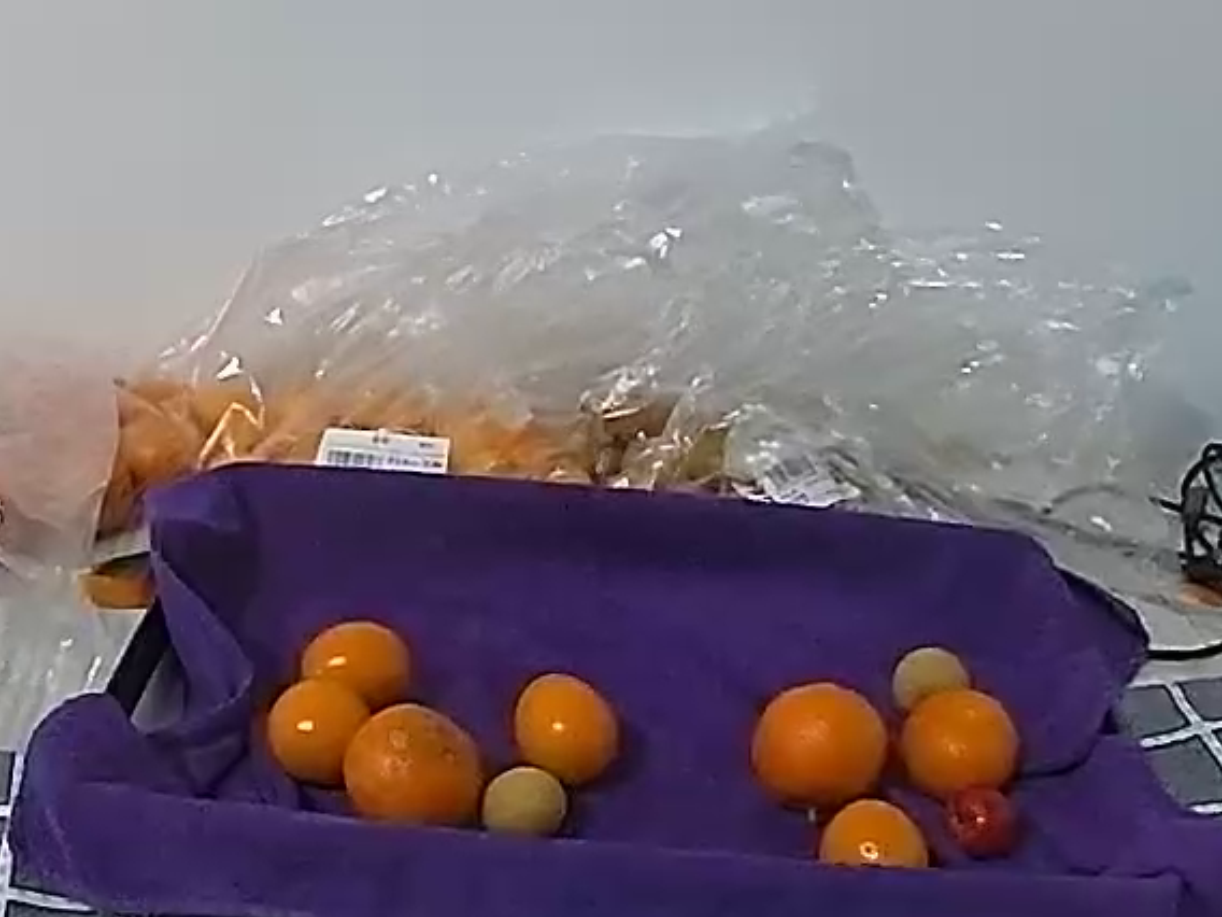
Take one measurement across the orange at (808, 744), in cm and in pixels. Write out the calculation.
Actual size ≈ 4.2 cm
Edge pixels: (751, 744), (885, 744)
Size in the image = 885 − 751 = 134 px
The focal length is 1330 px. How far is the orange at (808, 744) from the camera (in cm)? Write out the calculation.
Distance from the camera = focal length × actual size ÷ size in the image = 1330 × 4.2 ÷ 134 = 41.7 cm
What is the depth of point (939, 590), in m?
0.50
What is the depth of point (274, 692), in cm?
44.2
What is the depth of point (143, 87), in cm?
55.2
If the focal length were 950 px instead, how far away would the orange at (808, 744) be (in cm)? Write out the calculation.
Distance from the camera = focal length × actual size ÷ size in the image = 950 × 4.2 ÷ 134 = 29.8 cm
